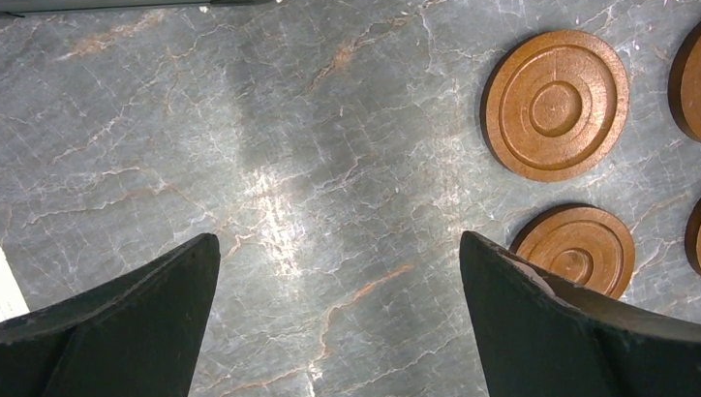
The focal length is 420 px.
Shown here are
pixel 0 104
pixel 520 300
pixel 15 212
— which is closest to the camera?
pixel 520 300

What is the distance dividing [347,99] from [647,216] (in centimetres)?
27.1

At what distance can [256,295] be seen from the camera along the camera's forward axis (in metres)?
0.33

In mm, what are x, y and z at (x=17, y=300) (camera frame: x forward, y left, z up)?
(306, 248, -76)

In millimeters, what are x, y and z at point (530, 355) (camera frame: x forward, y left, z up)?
(96, -41, -36)

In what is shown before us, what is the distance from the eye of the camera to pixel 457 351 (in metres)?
0.37

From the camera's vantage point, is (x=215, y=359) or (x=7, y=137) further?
(x=215, y=359)

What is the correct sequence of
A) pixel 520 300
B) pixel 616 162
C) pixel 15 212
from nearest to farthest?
pixel 520 300 → pixel 15 212 → pixel 616 162

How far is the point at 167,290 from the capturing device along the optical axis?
4.11 inches

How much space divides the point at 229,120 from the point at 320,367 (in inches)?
8.48

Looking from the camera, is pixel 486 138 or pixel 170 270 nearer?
pixel 170 270

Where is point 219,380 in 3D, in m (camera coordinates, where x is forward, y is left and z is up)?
(0.346, 0.109, -0.150)

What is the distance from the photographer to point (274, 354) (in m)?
0.35

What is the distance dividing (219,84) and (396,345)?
25.1 centimetres

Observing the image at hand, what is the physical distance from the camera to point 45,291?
30.6 cm

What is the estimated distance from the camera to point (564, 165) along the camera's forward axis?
1.045 feet

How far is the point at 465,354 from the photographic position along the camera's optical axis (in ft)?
1.21

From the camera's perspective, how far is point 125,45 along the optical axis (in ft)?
0.87

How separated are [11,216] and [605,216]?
445mm

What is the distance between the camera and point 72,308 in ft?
0.27

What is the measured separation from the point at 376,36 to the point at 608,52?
167mm

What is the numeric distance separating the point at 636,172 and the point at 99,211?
41.5 cm

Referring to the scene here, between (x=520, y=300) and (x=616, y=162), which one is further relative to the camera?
(x=616, y=162)
